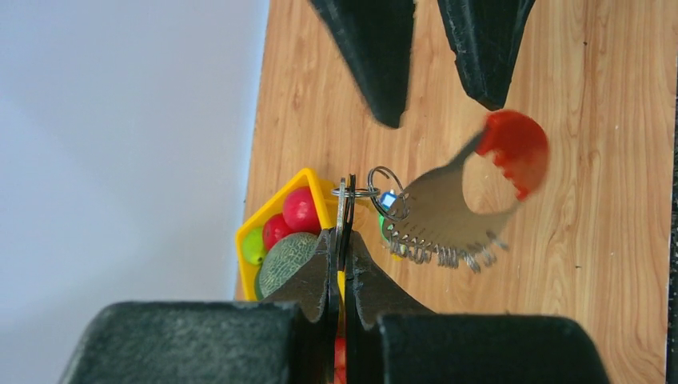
Who's closer to the camera, the point at (437, 129) or the point at (283, 344)?
the point at (283, 344)

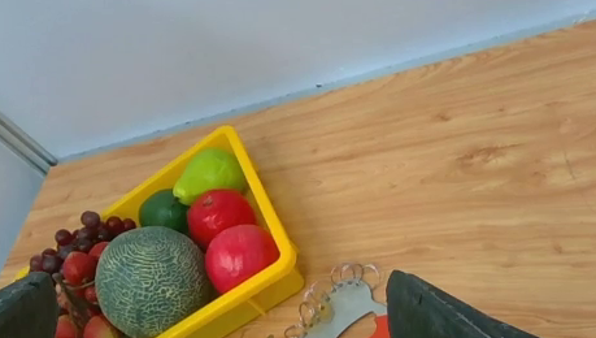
Who's closer to the camera, the point at (368, 216) or the point at (30, 254)?
the point at (368, 216)

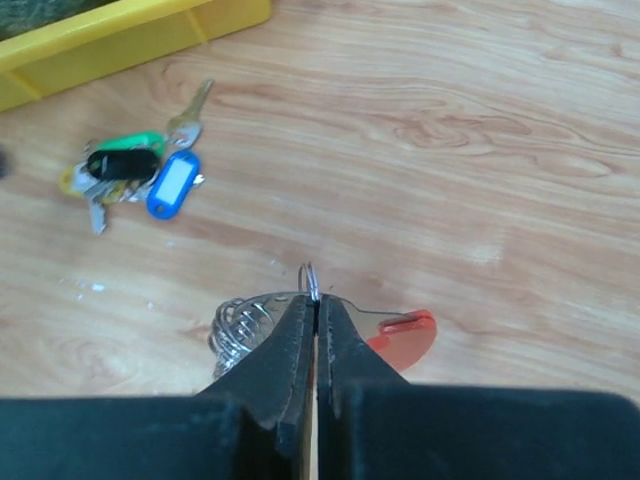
Who's closer to the camera, the point at (153, 428) or the point at (228, 95)?
the point at (153, 428)

